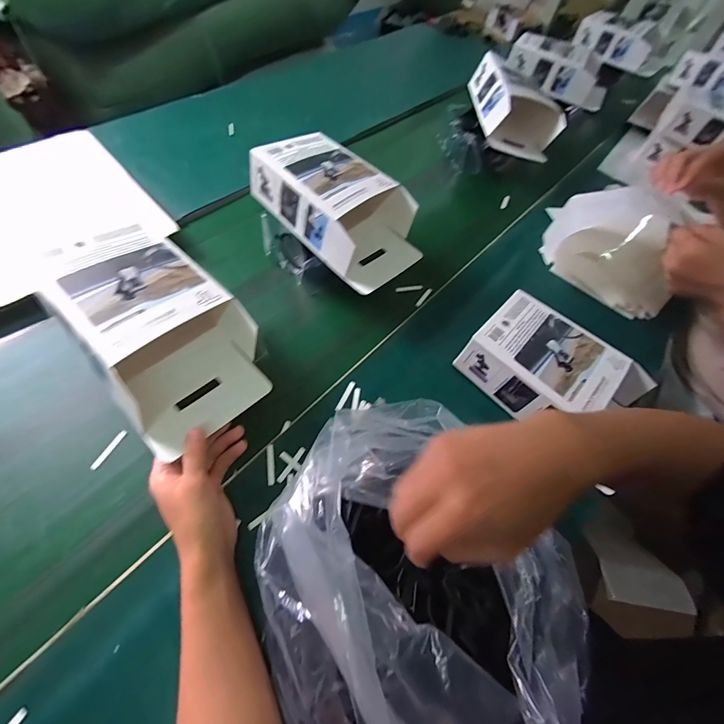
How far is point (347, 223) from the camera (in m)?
0.494
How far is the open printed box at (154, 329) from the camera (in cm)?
38.9
